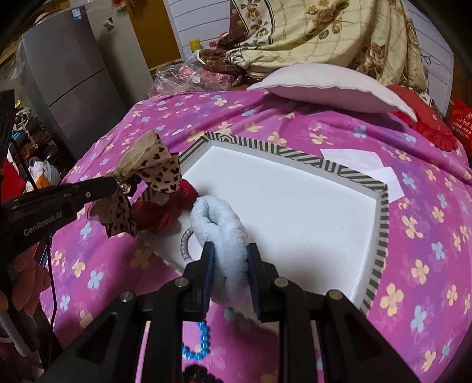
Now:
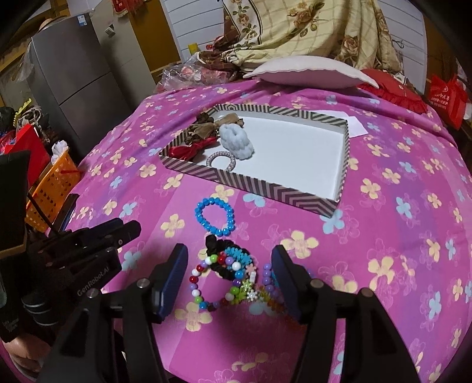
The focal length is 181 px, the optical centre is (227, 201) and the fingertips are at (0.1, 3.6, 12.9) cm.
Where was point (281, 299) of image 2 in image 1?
out of view
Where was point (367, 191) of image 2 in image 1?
[387, 304]
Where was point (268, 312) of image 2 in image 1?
out of view
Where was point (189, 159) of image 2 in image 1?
[158, 232]
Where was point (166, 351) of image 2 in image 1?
out of view
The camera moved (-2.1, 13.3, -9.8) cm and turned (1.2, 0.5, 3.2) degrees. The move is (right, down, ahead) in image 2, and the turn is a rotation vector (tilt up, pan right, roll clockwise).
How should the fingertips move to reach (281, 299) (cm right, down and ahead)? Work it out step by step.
In image 1: out of view, so can't triangulate
Estimated depth: about 16.5 cm
Right of the camera: about 5.7 cm
Down from the camera: about 10.4 cm
From the fingertips = (right, down, depth) - fingertips = (5.7, 10.4, 16.5) - (0.1, 3.6, 12.9) = (5.6, 6.8, 3.6) cm
Between the fingers? no
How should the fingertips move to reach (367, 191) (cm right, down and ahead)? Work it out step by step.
In image 1: (387, 304)
Lens distortion: too large to triangulate
Estimated depth: about 22.2 cm
Right of the camera: about 22.0 cm
Down from the camera: about -1.7 cm
From the fingertips = (right, down, depth) - fingertips = (22.0, -1.7, 22.2) - (0.1, 3.6, 12.9) = (21.9, -5.3, 9.3) cm
Between the fingers? no
